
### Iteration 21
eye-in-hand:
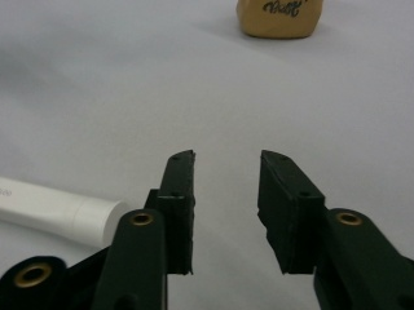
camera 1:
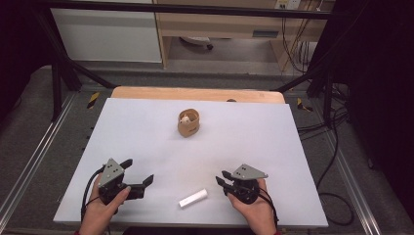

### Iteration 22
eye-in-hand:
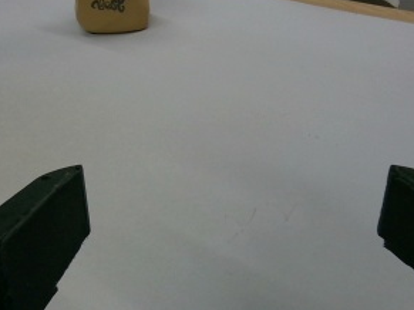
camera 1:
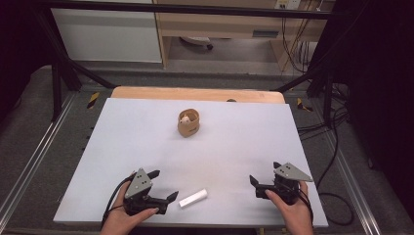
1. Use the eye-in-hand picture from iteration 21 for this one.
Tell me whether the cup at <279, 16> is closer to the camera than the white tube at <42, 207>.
no
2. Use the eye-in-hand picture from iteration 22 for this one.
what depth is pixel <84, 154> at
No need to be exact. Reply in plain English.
Measured from the camera, pixel <84, 154> is 21 cm away.
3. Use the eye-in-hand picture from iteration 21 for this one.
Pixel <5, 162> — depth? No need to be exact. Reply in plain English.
The depth of pixel <5, 162> is 19 cm.
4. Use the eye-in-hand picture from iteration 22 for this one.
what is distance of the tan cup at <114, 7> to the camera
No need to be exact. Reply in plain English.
In camera coordinates, the tan cup at <114, 7> has a depth of 31 cm.
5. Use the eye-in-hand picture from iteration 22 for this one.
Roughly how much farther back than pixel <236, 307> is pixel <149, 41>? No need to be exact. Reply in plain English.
The depth of pixel <149, 41> exceeds that of pixel <236, 307> by 18 cm.
